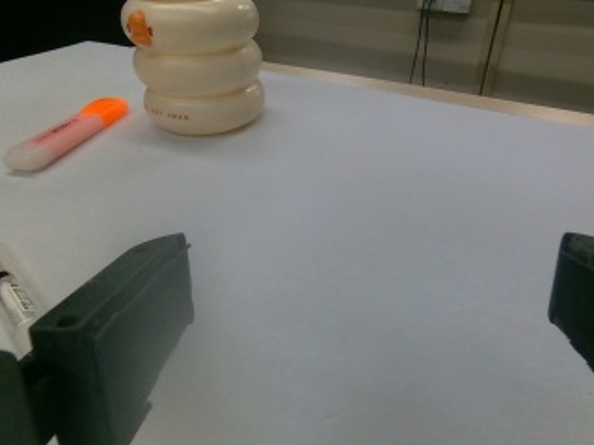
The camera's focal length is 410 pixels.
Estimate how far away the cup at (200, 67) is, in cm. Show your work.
Real span ~ 9.4 cm
Edge pixels: (135, 67), (259, 67)
Span in pixels = 259 - 135 = 124 px
Depth = focal length * real span / span in pixels = 410 * 9.4 / 124 = 31.1 cm
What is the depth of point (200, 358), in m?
0.17
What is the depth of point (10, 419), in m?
0.05
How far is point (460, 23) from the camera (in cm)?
132.8
